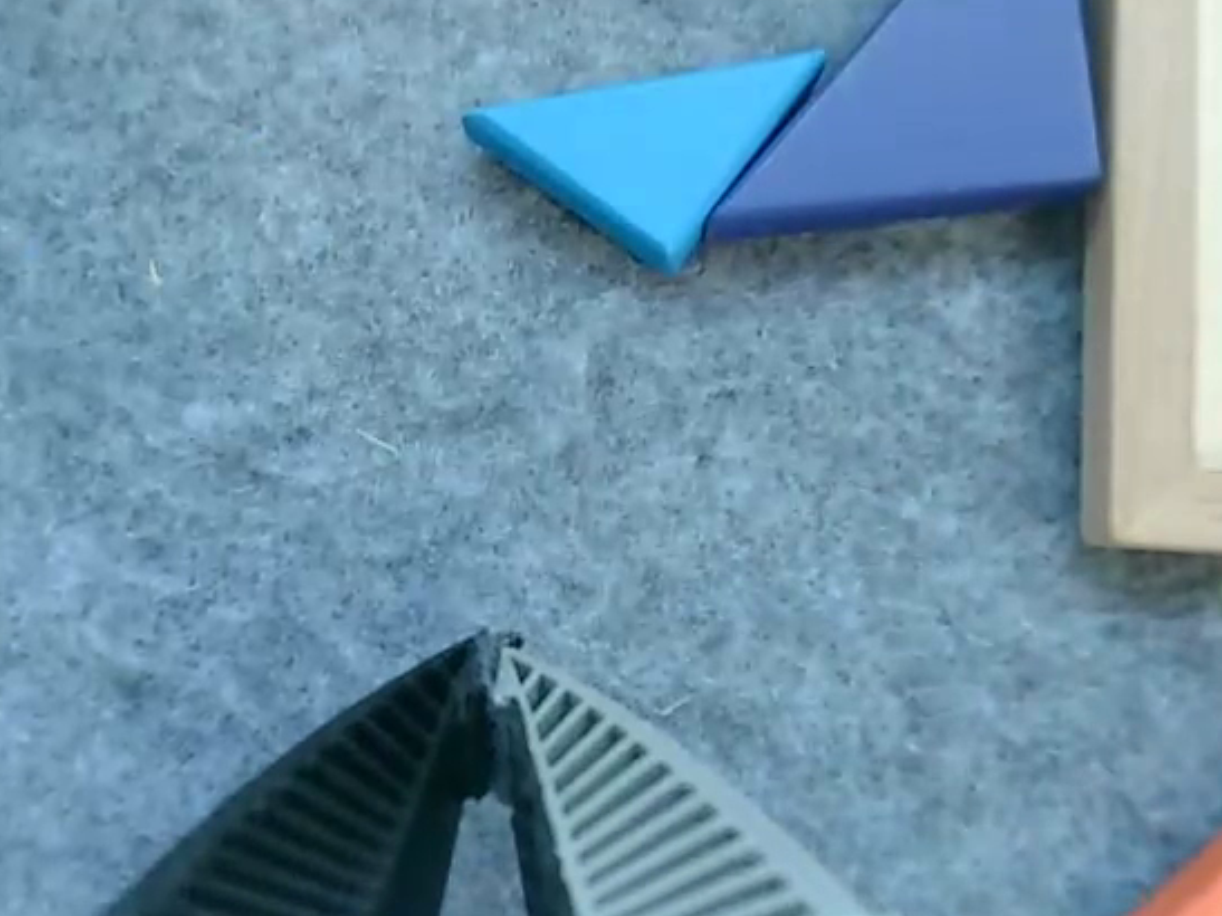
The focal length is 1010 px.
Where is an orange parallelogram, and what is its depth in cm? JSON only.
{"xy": [1198, 914], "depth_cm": 11.3}
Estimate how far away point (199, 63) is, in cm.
14.2
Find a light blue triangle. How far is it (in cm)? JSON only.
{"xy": [662, 141], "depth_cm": 12.6}
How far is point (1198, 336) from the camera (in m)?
0.117
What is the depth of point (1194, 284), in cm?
11.7
